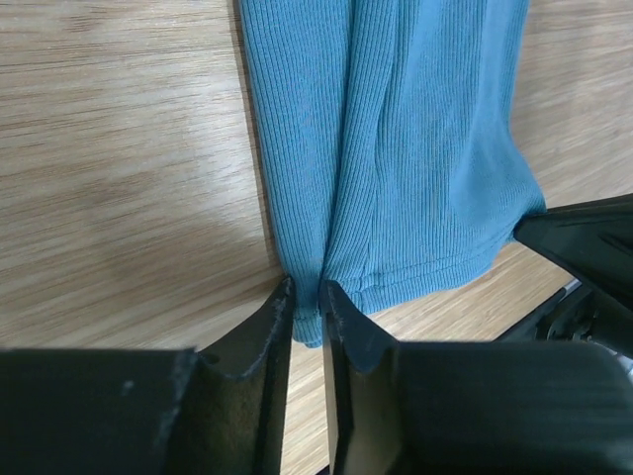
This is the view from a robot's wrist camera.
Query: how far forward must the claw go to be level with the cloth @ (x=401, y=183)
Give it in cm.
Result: 3.6
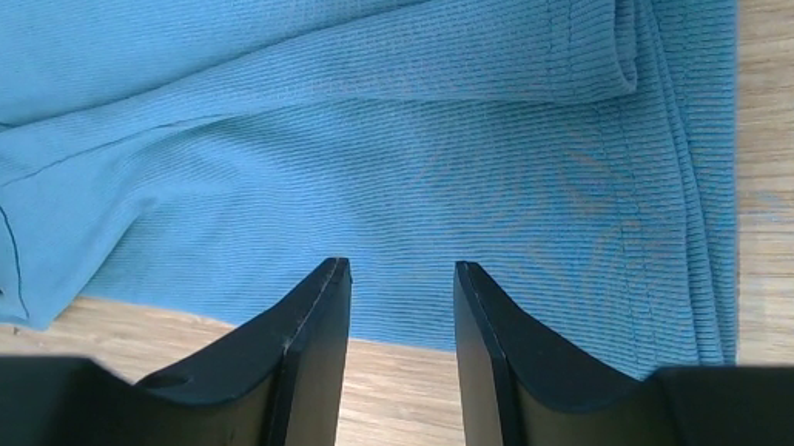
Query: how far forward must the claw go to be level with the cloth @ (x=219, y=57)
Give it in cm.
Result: 9.4
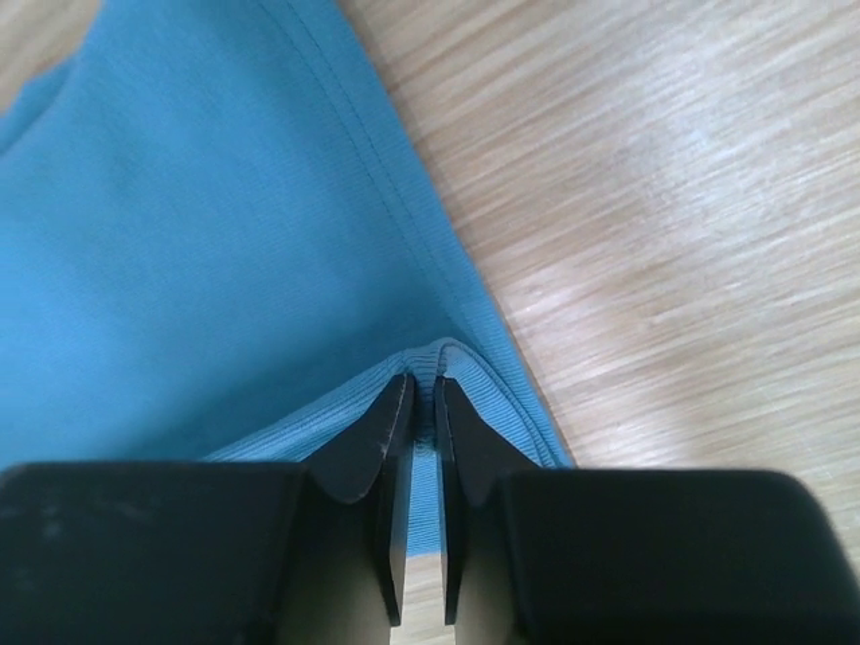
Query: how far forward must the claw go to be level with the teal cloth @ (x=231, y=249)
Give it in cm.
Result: 5.4
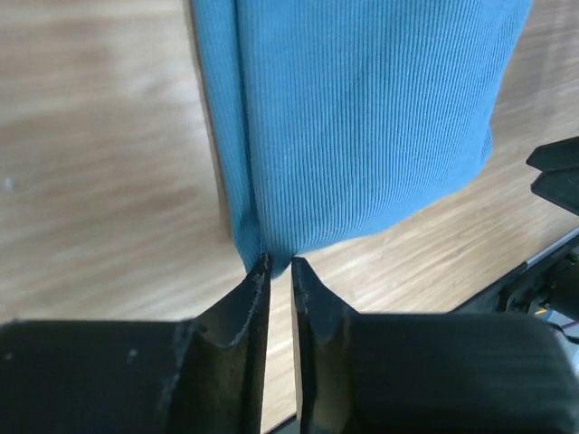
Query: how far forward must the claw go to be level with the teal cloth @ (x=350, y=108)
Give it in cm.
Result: 3.2
